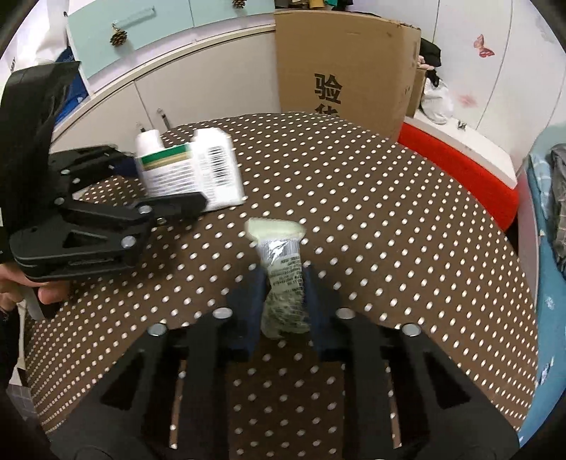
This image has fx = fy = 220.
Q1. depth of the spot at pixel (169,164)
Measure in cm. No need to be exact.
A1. 13 centimetres

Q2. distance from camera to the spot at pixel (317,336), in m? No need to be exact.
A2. 0.07 metres

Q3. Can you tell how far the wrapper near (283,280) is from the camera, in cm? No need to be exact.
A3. 11 centimetres

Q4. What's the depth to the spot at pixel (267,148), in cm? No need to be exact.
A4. 20 centimetres

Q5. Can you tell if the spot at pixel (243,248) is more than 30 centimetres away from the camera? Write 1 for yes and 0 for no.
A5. 0

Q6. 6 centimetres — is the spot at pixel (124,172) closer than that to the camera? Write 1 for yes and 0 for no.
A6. 0

